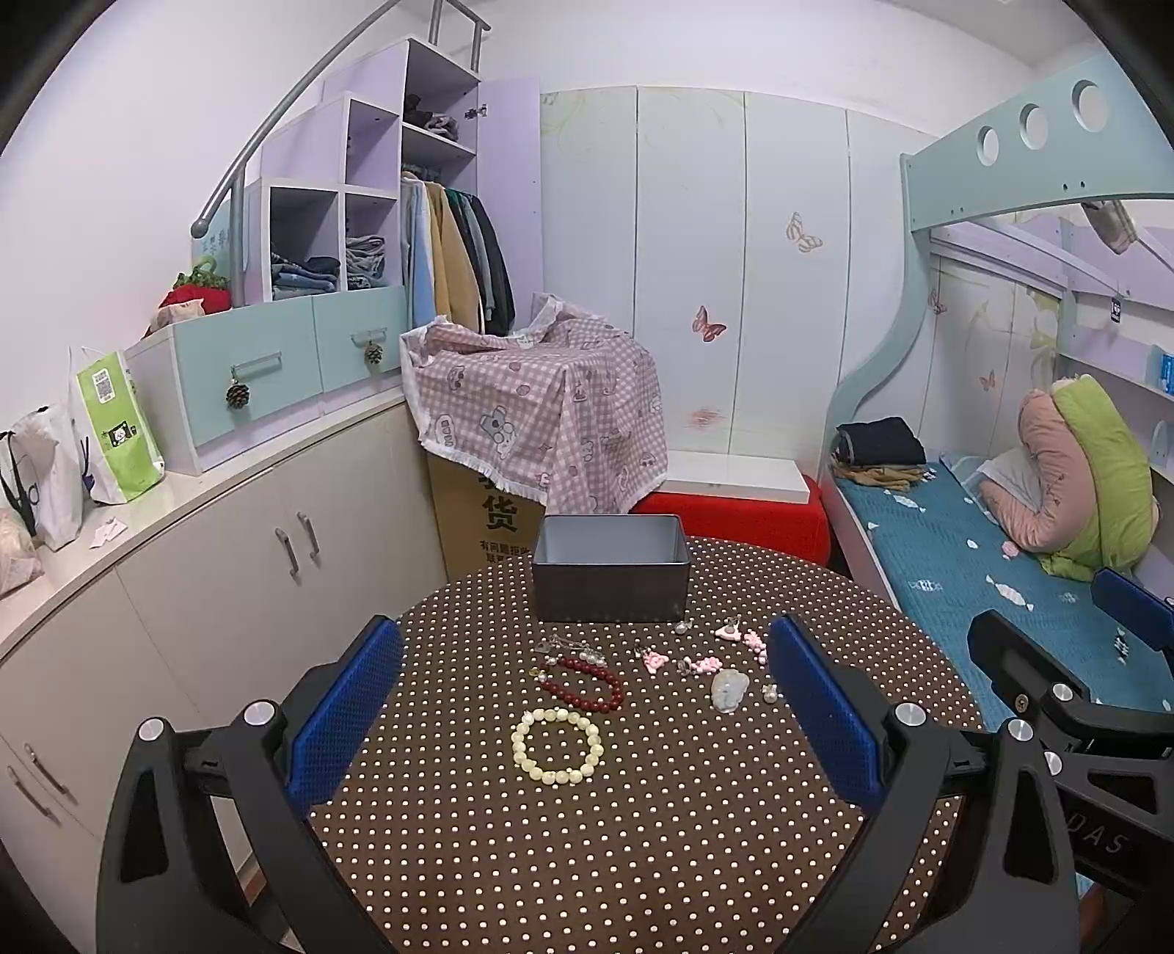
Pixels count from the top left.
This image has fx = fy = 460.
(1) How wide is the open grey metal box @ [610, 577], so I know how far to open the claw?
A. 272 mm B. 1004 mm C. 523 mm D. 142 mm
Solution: D. 142 mm
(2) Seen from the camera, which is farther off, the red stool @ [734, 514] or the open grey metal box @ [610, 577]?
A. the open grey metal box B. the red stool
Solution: B. the red stool
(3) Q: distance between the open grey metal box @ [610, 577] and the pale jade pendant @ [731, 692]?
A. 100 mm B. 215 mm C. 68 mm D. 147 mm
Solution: D. 147 mm
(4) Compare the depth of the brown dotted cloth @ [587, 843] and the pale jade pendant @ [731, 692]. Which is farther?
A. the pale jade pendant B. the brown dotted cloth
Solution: A. the pale jade pendant
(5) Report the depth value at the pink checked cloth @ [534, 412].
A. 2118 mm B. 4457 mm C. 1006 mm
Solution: C. 1006 mm
